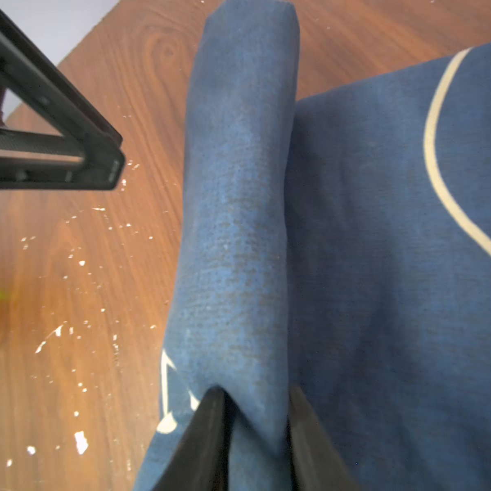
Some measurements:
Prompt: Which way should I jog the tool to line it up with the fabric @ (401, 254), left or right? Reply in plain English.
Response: The side of the gripper that the fabric @ (401, 254) is on is the right.

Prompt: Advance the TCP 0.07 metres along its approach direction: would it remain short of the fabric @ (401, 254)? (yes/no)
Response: No

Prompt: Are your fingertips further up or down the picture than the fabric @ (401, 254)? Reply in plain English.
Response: In the picture, the fingertips appear further down.

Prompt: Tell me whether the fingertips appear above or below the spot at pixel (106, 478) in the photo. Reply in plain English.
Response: In the photo, the fingertips are above the spot at pixel (106, 478).

